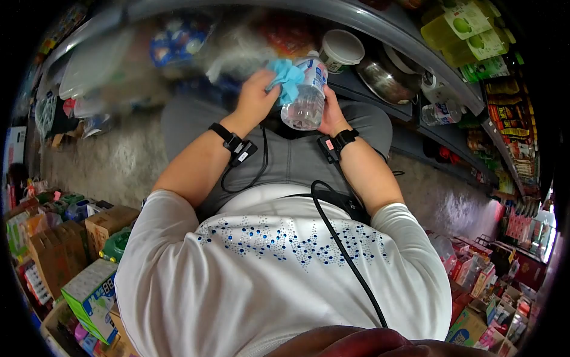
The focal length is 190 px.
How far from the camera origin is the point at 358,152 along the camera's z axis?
1.378ft

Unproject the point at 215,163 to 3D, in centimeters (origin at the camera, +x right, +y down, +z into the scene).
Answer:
(-14.9, -3.3, 37.7)

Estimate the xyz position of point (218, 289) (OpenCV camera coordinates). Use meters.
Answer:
(-0.069, 0.112, 0.156)

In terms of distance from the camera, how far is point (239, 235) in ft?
0.71

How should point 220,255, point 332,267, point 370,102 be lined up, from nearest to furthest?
point 220,255, point 332,267, point 370,102

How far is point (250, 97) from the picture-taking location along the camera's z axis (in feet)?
1.13

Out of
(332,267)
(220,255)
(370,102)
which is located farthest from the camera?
(370,102)

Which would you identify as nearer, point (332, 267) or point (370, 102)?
point (332, 267)

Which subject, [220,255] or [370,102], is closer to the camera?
[220,255]

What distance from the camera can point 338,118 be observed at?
0.43 metres

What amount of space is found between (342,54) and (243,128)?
348 millimetres

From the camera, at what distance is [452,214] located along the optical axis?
1.33 m

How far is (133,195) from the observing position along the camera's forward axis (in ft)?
3.09

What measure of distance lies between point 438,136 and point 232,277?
3.154 feet

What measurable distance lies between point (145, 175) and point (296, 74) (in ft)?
3.68

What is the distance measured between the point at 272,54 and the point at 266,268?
1.803ft

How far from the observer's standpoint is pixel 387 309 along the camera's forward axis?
0.15 m

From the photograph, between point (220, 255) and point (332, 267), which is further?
point (332, 267)

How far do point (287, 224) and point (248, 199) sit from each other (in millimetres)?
162

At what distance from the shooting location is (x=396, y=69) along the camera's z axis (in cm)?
48.7

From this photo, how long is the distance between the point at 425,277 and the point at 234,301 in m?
0.23

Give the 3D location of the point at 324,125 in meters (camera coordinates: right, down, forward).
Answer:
(0.100, -0.138, 0.458)

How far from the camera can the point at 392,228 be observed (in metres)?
0.30
